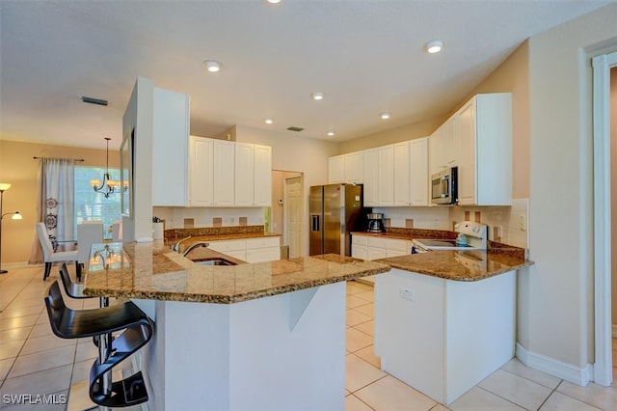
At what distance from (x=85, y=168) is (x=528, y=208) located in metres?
8.08

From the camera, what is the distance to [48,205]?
19.7 feet

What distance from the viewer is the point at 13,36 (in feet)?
7.45

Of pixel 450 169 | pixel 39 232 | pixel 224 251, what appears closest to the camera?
pixel 450 169

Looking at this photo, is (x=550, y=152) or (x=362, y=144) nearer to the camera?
(x=550, y=152)

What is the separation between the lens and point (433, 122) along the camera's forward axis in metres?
4.44

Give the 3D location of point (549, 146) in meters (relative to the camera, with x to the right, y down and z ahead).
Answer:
(1.88, -0.46, 2.21)

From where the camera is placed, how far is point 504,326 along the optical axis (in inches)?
90.7

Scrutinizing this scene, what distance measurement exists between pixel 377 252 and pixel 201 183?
9.45 ft

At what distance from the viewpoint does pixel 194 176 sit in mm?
4105

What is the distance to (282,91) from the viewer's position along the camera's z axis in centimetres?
338

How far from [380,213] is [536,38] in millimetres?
3316

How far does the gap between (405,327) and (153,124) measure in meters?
2.68

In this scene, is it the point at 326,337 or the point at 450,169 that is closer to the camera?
the point at 326,337

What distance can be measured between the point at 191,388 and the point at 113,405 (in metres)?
0.48

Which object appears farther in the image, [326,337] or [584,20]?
[584,20]

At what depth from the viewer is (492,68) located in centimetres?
283

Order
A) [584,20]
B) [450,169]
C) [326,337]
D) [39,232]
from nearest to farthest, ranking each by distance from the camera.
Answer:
[326,337], [584,20], [450,169], [39,232]

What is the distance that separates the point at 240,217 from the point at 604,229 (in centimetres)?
441

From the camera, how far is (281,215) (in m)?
6.80

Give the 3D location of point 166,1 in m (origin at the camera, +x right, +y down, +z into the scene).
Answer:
(-0.95, -1.36, 1.89)

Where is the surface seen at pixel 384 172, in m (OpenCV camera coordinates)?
(1.27, -0.56, 4.77)

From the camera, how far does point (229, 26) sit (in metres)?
2.16
